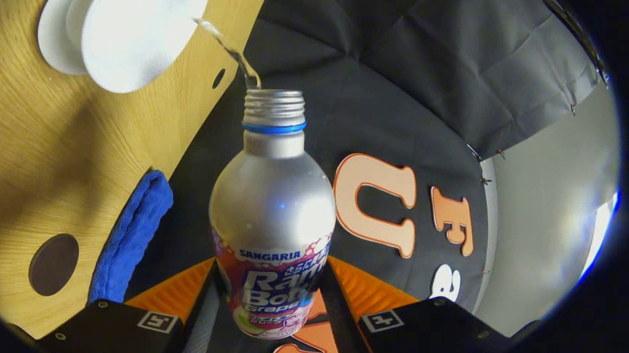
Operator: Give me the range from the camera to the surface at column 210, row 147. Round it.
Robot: 21 in
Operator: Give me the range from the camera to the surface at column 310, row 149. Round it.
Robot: 25 in
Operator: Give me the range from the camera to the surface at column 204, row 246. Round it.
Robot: 17 in
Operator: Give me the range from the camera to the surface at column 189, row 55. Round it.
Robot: 11 in
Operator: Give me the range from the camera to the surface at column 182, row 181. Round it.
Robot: 19 in
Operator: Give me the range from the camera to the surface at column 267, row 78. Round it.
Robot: 27 in
